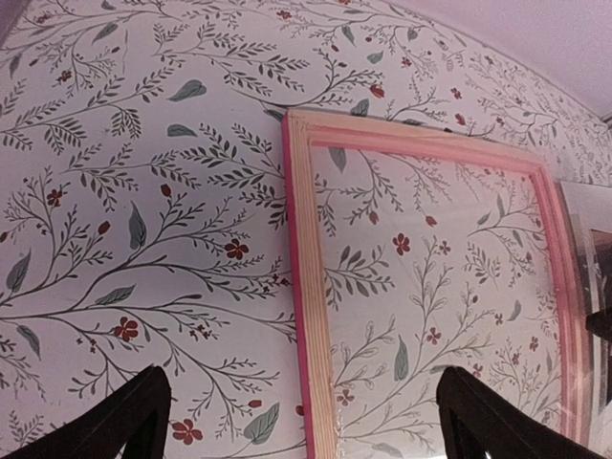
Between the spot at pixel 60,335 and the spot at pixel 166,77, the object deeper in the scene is the spot at pixel 166,77.
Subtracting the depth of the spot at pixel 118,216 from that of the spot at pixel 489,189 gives 10.5 cm.
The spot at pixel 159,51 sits 23.9 cm from the camera.
